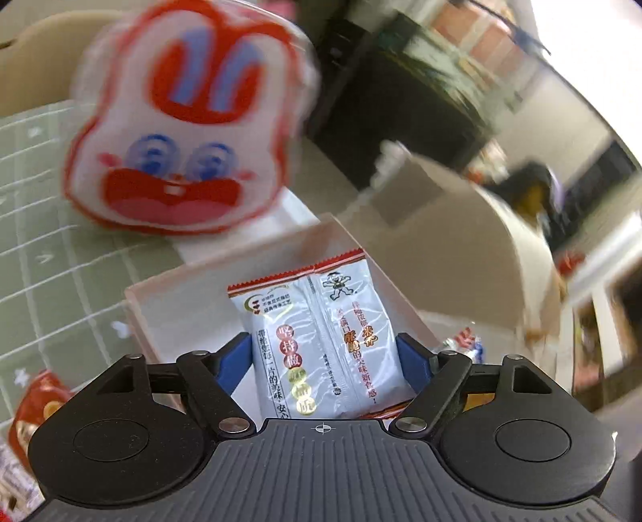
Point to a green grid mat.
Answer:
[48,225]

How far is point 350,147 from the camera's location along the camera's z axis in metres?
2.100

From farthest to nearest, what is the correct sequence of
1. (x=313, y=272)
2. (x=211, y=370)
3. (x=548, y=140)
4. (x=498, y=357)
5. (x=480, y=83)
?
(x=548, y=140), (x=480, y=83), (x=498, y=357), (x=313, y=272), (x=211, y=370)

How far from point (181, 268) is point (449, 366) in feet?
0.531

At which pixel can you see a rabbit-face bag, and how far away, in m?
(189, 121), 0.182 m

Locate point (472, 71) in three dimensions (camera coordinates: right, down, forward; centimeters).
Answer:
(116.4, -147.8, 173.3)

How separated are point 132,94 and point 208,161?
0.083 meters

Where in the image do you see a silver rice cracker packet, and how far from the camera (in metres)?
[321, 341], 0.134 metres

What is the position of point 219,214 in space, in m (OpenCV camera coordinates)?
(-0.092, -0.045, 0.258)

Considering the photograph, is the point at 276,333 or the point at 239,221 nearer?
the point at 276,333

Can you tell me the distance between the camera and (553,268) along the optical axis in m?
0.483

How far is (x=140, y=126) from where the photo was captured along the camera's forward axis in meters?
0.166

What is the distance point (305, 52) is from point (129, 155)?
157 mm

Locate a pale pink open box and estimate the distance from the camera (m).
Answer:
[169,293], 0.180 m

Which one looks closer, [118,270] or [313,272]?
[313,272]

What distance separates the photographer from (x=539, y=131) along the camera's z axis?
2.176 m

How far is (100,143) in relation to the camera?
0.162 m

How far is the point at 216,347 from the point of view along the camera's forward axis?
0.220 metres

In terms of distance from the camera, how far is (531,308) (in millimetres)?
418

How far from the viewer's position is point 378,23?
5.095ft

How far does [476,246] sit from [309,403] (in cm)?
44.7
